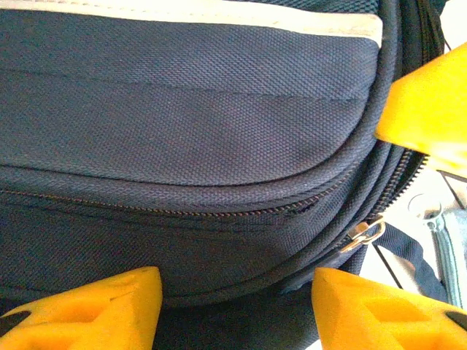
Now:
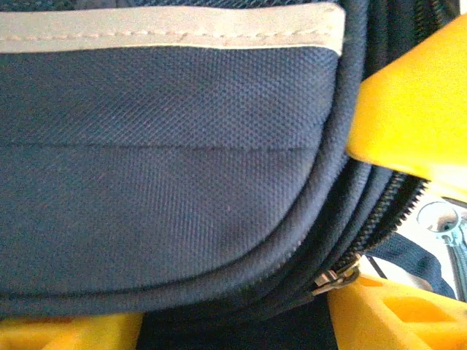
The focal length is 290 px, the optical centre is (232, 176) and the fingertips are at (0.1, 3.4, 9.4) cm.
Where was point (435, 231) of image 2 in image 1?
[422, 218]
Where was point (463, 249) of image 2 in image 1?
[445, 234]
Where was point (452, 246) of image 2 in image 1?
[436, 231]
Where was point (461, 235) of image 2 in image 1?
[443, 223]
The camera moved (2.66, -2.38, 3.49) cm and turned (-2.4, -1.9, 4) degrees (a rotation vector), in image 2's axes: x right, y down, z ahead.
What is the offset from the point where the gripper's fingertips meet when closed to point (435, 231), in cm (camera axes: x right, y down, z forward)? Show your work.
Match in image 1: (422, 218)
Lens distortion: small
Corrected for the turn = (422, 218) rotated by (2.4, 1.9, -4) degrees = (437, 193)
Shift in y = 193 − 231 = -38 px
Pixels from centre = 193 − 176 = 17 px
Depth = (focal length × move down − pixels from centre × move ahead) / shift = (290 × (-2.38) − 17 × 3.49) / (-38) = (-690.2 − 59.33) / (-38) = -749.53 / (-38) = 19.7 cm
Right of the camera ≈ 14.0 cm
Down from the camera ≈ 3.8 cm
Offset = (right, down, depth) − fingertips = (14.0, 3.8, 19.7) − (0.1, 3.4, 9.4) = (13.9, 0.4, 10.3) cm
Would closing now pinch that exact spot? no
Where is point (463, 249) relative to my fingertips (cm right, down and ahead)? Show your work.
Match in image 1: (445, 234)
Lens distortion: small
Corrected for the turn = (445, 234) rotated by (2.4, 1.9, -4) degrees = (462, 207)
Shift in y = 207 − 249 = -42 px
Pixels from centre = 207 − 176 = 31 px
Depth = (focal length × move down − pixels from centre × move ahead) / shift = (290 × (-2.38) − 31 × 3.49) / (-42) = (-690.2 − 108.19) / (-42) = -798.39 / (-42) = 19.0 cm
Right of the camera ≈ 15.4 cm
Down from the camera ≈ 4.8 cm
Offset = (right, down, depth) − fingertips = (15.4, 4.8, 19.0) − (0.1, 3.4, 9.4) = (15.3, 1.4, 9.6) cm
Would closing now pinch that exact spot? no
